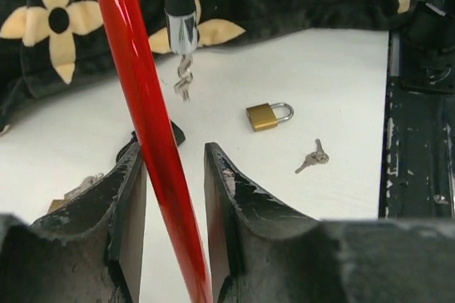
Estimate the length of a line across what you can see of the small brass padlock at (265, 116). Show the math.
Actual span ~ 6.1 cm
Endpoints: (250, 120), (293, 109)
Apparent span = sqrt((293 - 250)**2 + (120 - 109)**2) = 44 px
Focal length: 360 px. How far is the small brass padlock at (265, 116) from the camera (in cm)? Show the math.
Distance = focal length * actual span / apparent span = 360 * 6.1 / 44 = 49.9 cm
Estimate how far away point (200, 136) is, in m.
0.474
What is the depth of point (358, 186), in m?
0.392
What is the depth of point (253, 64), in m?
0.549
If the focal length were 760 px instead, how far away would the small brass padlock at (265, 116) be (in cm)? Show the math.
Distance = focal length * actual span / apparent span = 760 * 6.1 / 44 = 105.4 cm
